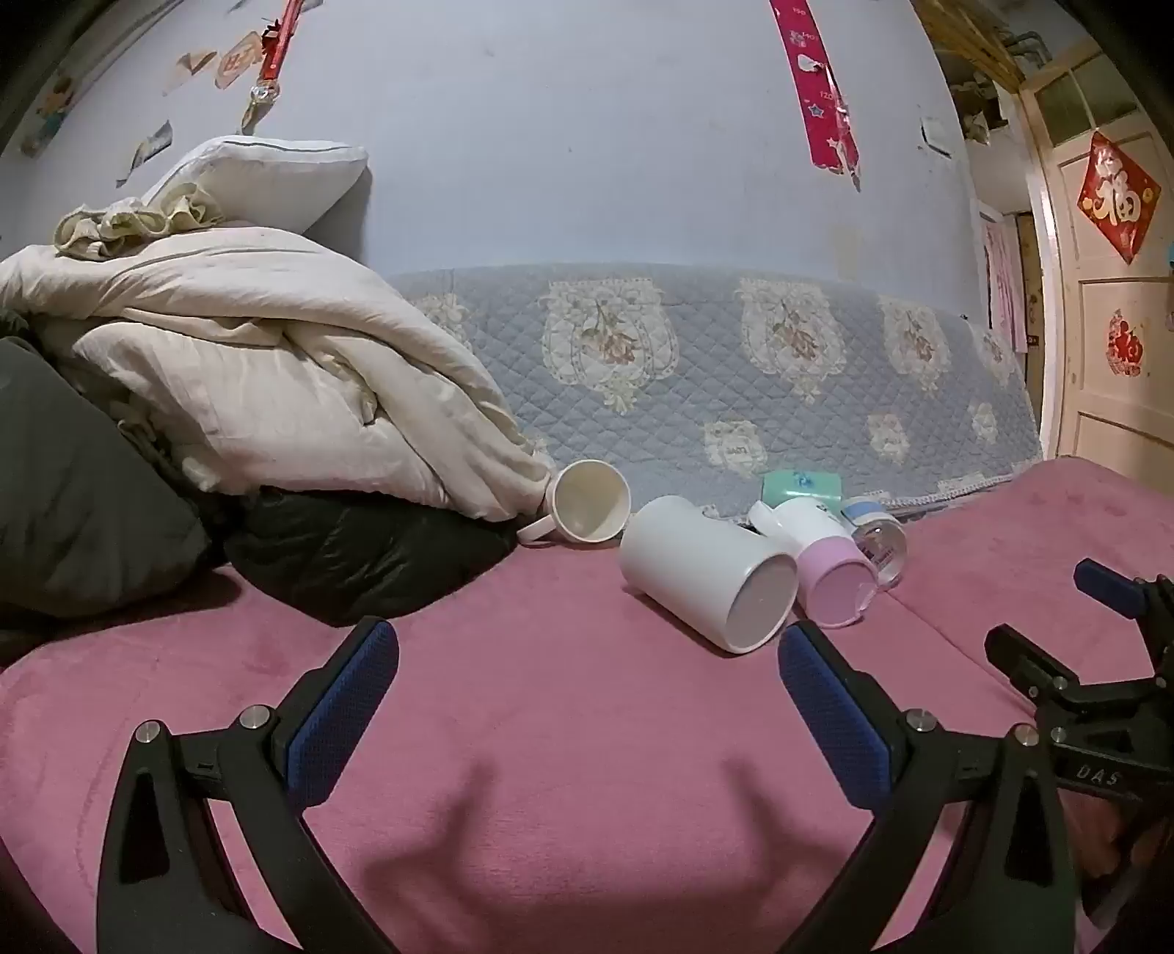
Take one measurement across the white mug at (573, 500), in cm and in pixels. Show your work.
Physical size ≈ 7.9 cm
Opposite edges: (573, 541), (574, 462)
Size in pixels = √((574 - 573)² + (541 - 462)²) = 79 px
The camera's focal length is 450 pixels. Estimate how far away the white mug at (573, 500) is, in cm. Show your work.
Depth = focal length × physical size / size in pixels = 450 × 7.9 / 79 = 45.0 cm
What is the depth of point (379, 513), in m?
0.318
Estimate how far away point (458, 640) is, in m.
0.279
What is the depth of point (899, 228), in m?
0.669
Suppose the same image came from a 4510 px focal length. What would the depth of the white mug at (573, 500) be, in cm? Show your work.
Depth = focal length × physical size / size in pixels = 4510 × 7.9 / 79 = 451.0 cm
